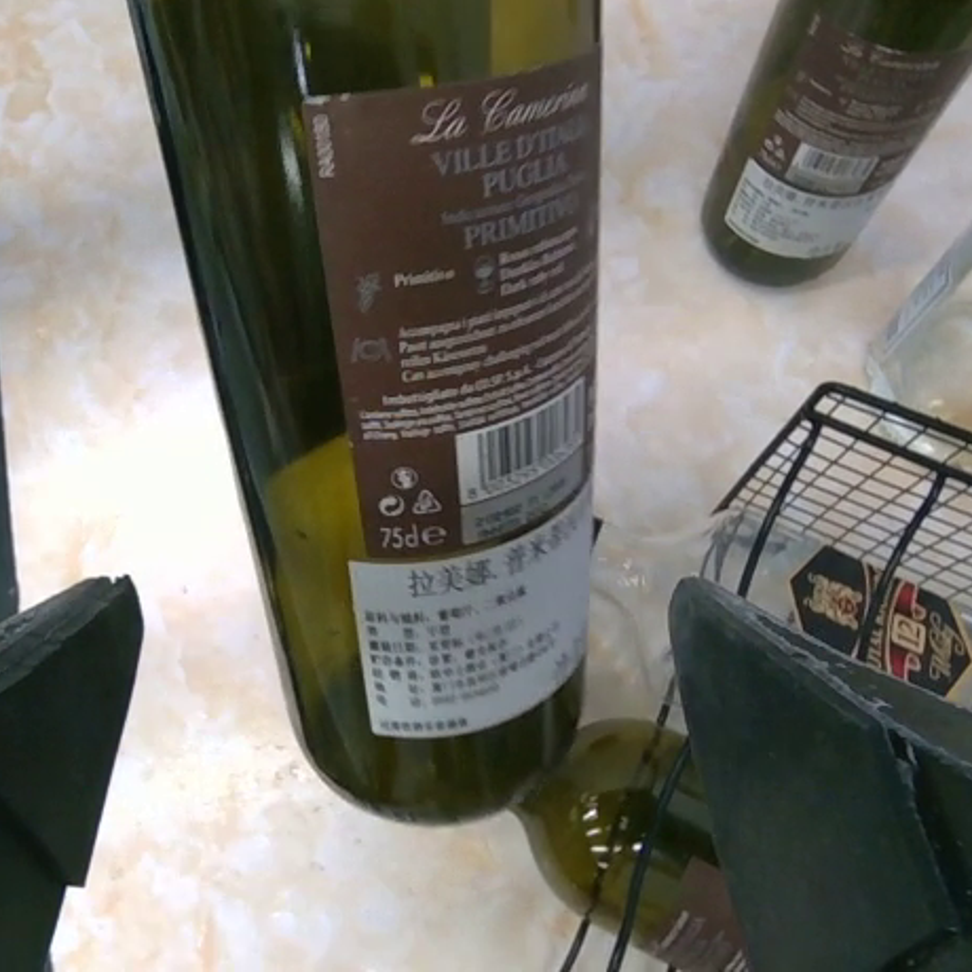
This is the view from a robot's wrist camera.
- distance from fingertips to the brown label at (x=455, y=167): 2.6 inches
- the wine bottle at (x=586, y=814) side-to-side offset from the gripper axis: Right by 2.4 inches
- gripper approach distance the wine bottle at (x=586, y=814): 1.2 inches
